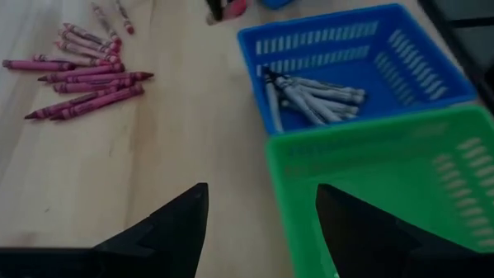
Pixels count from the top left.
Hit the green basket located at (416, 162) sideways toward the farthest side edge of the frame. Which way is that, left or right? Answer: left
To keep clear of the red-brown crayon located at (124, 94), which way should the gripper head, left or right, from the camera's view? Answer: right
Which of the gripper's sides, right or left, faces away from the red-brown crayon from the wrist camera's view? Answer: right
